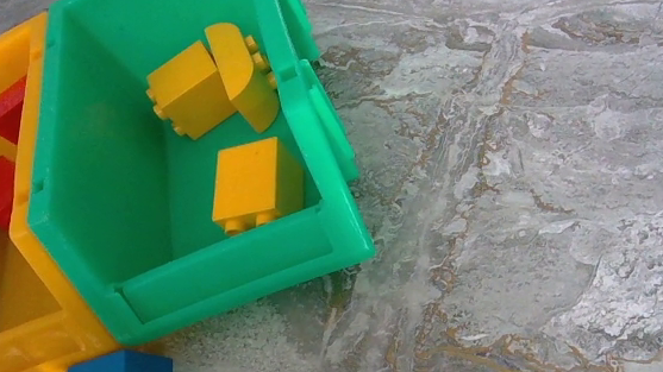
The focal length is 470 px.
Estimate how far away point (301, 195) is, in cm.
23.5
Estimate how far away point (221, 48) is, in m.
0.256
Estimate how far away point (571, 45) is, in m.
0.229
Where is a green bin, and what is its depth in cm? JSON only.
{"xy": [123, 187], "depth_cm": 22.8}
